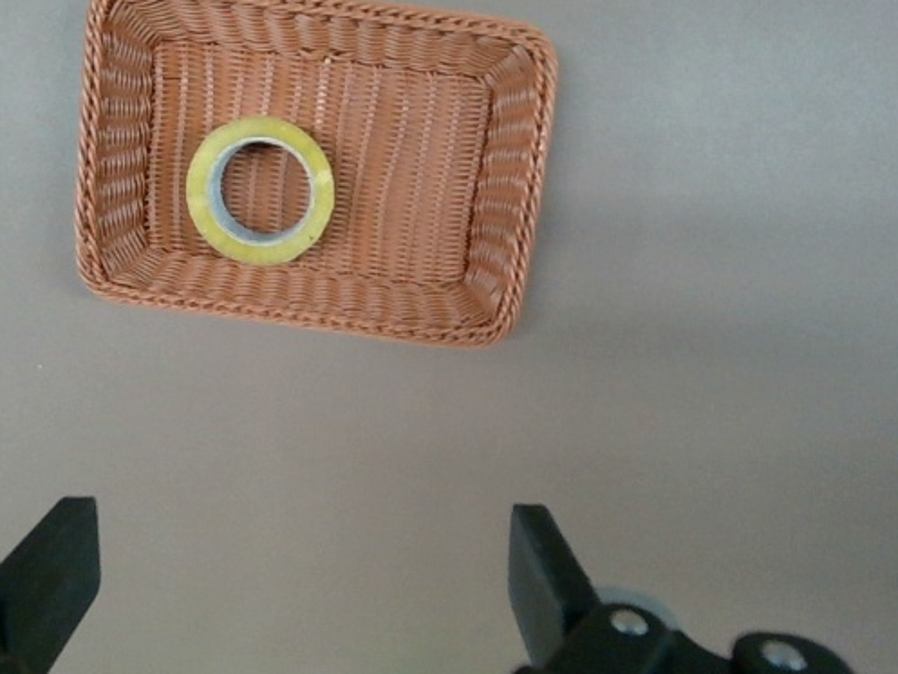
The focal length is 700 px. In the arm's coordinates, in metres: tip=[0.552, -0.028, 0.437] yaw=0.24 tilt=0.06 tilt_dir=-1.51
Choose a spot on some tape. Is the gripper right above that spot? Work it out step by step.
Tape: pixel (250, 246)
Where the gripper would land: (344, 273)
Gap right in the image ≈ -0.071 m
Gap up in the image ≈ 0.030 m
Image right, in the arm's axes = (cos(yaw), sin(yaw)) = (cos(0.24), sin(0.24)) = (0.971, 0.238)
Image up, in the arm's axes = (-sin(yaw), cos(yaw)) = (-0.238, 0.971)
Move = gap right * image right + gap up * image up = -0.071 * (0.971, 0.238) + 0.030 * (-0.238, 0.971) = (-0.076, 0.012) m
Target = tip + move = (0.552, -0.028) + (-0.076, 0.012) = (0.476, -0.016) m
Distance to move = sqrt((-0.076)^2 + 0.012^2) = 0.077 m
Lined up (within 0.02 m)? 0.077 >= 0.02, so no
